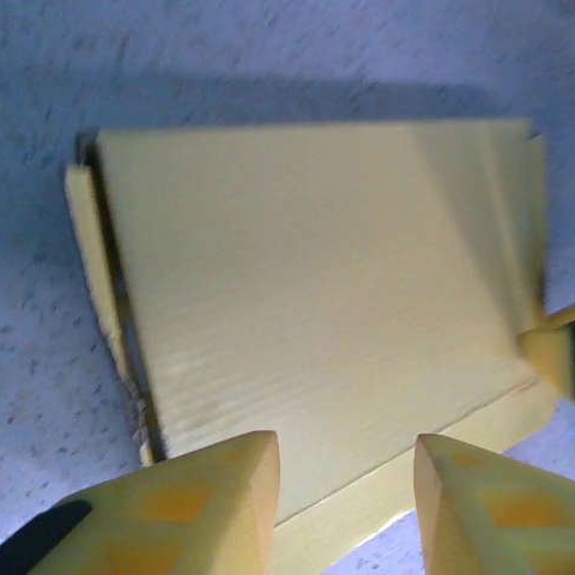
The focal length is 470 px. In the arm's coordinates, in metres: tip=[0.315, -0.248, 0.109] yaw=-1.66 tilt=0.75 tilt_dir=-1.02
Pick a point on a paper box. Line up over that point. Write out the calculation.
Paper box: pixel (316, 300)
Going straight down, the gripper lands at: (221, 387)
Offset right in the picture ≈ 0.035 m
Offset up in the picture ≈ 0.026 m
Picture right, in the arm's axes = (cos(yaw), sin(yaw)) = (cos(-1.66), sin(-1.66)) = (-0.089, -0.996)
Picture up, in the arm's axes = (-sin(yaw), cos(yaw)) = (0.996, -0.089)
Move = offset right · picture right + offset up · picture up = 0.035 · (-0.089, -0.996) + 0.026 · (0.996, -0.089) = (0.023, -0.037) m
Target = tip + move = (0.315, -0.248) + (0.023, -0.037) = (0.338, -0.285) m
Distance to move = √(0.023² + (-0.037)²) = 0.044 m
Lined up before the move (within 0.02 m)? 0.044 ≥ 0.02, so no
